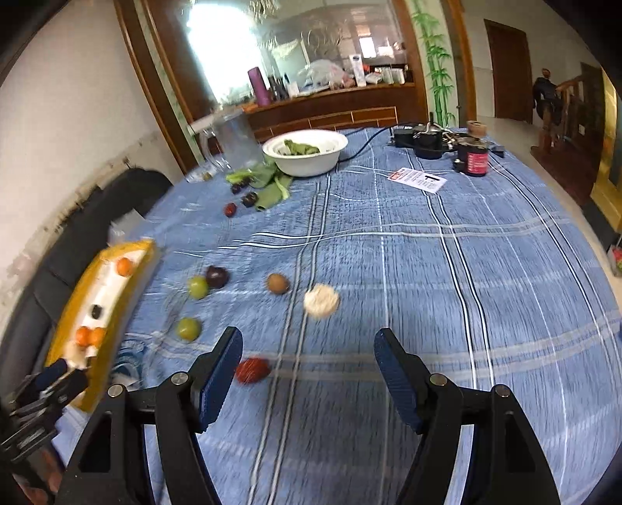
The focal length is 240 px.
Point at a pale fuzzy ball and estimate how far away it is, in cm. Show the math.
Position in the image: (321, 300)
Edge pixels: (306, 313), (336, 289)
Size in the image = √((336 - 306)² + (313 - 289)²) = 38 px
True size ≈ 3.3 cm
Distance = focal length × true size / size in the image = 240 × 3.3 / 38 = 20.8 cm
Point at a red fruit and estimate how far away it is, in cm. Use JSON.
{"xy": [252, 370], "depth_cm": 17.1}
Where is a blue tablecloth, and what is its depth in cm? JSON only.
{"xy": [428, 272], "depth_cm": 20.6}
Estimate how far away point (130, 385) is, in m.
0.19
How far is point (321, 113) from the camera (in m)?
0.91
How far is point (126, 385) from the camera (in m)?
0.19
